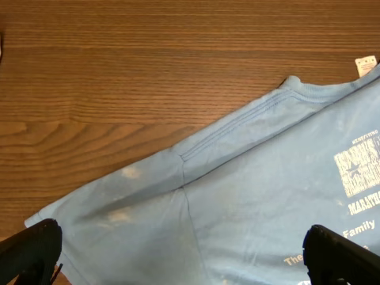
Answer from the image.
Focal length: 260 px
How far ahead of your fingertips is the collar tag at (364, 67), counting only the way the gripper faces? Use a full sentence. Only counting the approach direction, the collar tag at (364, 67) is forward of the fingertip plane by 24.9 centimeters.
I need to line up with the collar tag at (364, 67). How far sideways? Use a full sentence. With respect to the gripper tips, the lateral displacement of the collar tag at (364, 67) is 21.9 centimeters right.
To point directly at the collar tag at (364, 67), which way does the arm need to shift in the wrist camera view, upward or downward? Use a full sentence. From the wrist cam's viewpoint, getting the tool on the collar tag at (364, 67) means going up.
